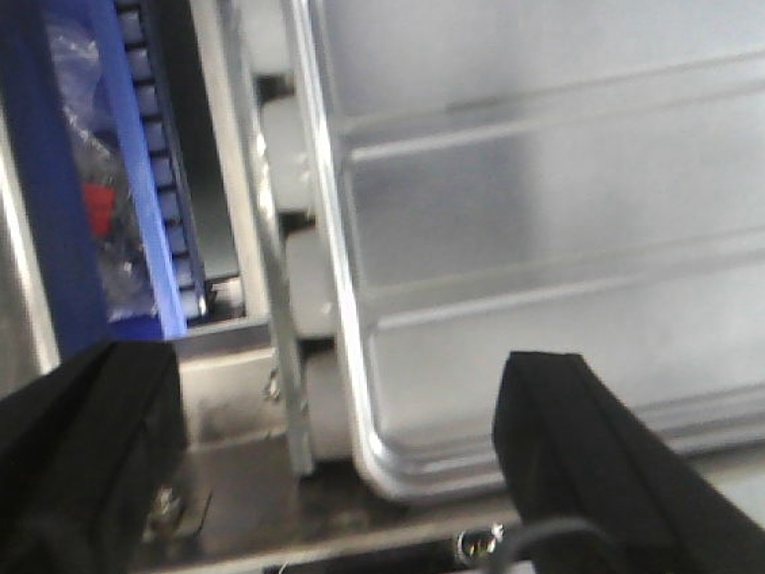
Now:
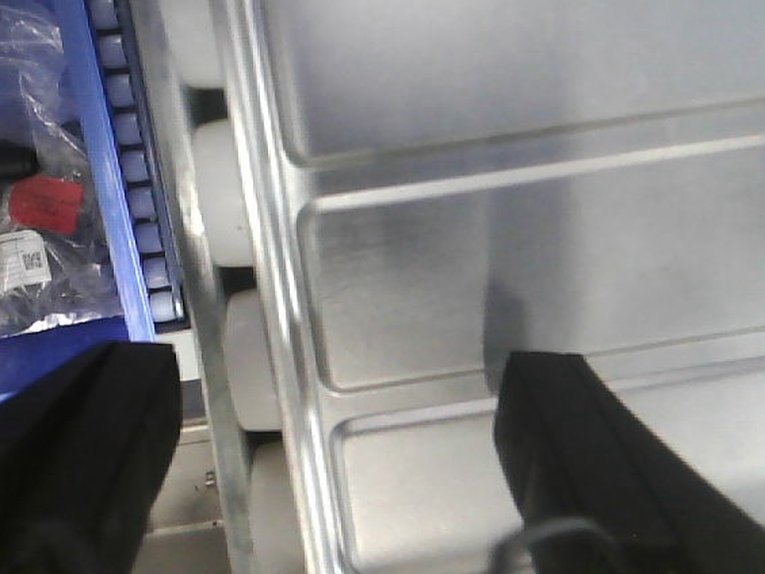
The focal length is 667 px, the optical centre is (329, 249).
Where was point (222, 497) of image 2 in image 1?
[283, 396]
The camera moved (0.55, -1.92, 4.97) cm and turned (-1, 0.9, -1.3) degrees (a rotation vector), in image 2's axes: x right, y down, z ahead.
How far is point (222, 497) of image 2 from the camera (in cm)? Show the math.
Match in image 1: (283, 396)
Lens distortion: small
Corrected for the turn = (283, 396) rotated by (1, -0.9, 1.3) degrees = (269, 383)
Shift in y = 383 - 497 = -114 px
Pixels from centre = 383 - 249 = 134 px
Depth = (focal length * move down - pixels from centre * move ahead) / shift = (667 * (-1.92) - 134 * 4.97) / (-114) = (-1280.64 - 665.98) / (-114) = -1946.62 / (-114) = 17.1 cm
